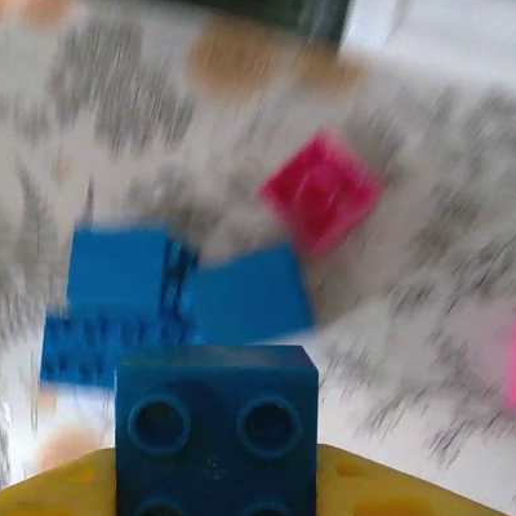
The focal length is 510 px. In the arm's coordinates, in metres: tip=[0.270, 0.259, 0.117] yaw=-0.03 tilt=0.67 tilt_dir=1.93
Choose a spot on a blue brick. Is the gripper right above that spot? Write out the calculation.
Blue brick: at (218, 419)
Where the gripper would land: (212, 475)
Error right in the image ≈ 0.008 m
Error up in the image ≈ 0.012 m
Image right, in the arm's axes = (cos(yaw), sin(yaw)) = (cos(-0.03), sin(-0.03)) = (1.000, -0.030)
Image up, in the arm's axes = (-sin(yaw), cos(yaw)) = (0.030, 1.000)
Move = error right · image right + error up · image up = 0.008 · (1.000, -0.030) + 0.012 · (0.030, 1.000) = (0.008, 0.012) m
New position = tip + move = (0.270, 0.259) + (0.008, 0.012) = (0.278, 0.271) m
Length of the move = √(0.008² + 0.012²) = 0.014 m
Lined up (within 0.02 m)? 0.014 < 0.02, so yes
